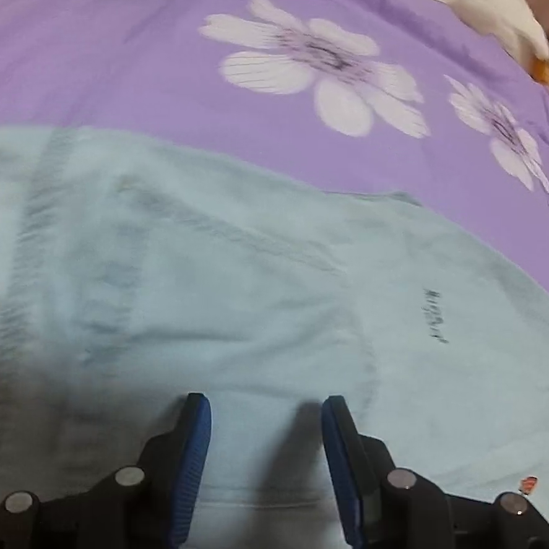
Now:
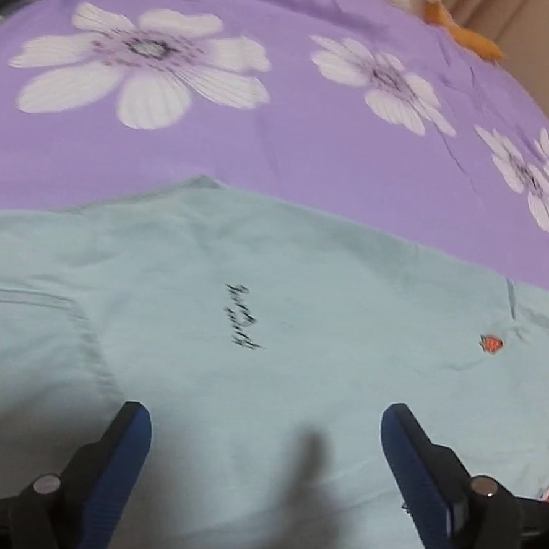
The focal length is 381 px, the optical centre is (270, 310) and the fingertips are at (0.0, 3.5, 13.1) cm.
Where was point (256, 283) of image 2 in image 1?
[444, 292]
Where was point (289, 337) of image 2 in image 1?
[463, 340]
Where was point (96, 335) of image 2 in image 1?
[355, 305]
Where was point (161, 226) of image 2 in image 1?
[386, 226]
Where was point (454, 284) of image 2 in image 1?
out of view
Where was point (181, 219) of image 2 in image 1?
[398, 225]
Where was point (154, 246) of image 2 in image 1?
[380, 242]
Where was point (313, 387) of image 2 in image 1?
[476, 384]
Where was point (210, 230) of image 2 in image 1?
[416, 240]
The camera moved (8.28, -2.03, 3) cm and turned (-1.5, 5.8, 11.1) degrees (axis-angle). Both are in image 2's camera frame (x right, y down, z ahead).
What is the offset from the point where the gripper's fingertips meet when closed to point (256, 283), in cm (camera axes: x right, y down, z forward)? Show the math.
In image 1: (444, 292)
Lens distortion: too large to triangulate
Depth by eye ≈ 18.5 cm
Right of the camera = (x - centre x) · depth / focal length = (256 - 270) · 18.5 / 381 = -0.7 cm
Down from the camera = (y - centre y) · depth / focal length = (283 - 310) · 18.5 / 381 = -1.3 cm
Offset = (right, down, depth) - fingertips = (-0.7, -1.3, 18.5) - (0.0, 3.5, 13.1) = (-0.7, -4.8, 5.4) cm
Between the fingers? no
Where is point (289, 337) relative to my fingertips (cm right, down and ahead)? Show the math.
In image 1: (463, 340)
Lens distortion: too large to triangulate
Depth by eye ≈ 17.8 cm
Right of the camera = (x - centre x) · depth / focal length = (289 - 270) · 17.8 / 381 = 0.9 cm
Down from the camera = (y - centre y) · depth / focal length = (337 - 310) · 17.8 / 381 = 1.3 cm
Offset = (right, down, depth) - fingertips = (0.9, 1.3, 17.8) - (0.0, 3.5, 13.1) = (0.9, -2.2, 4.7) cm
Between the fingers? no
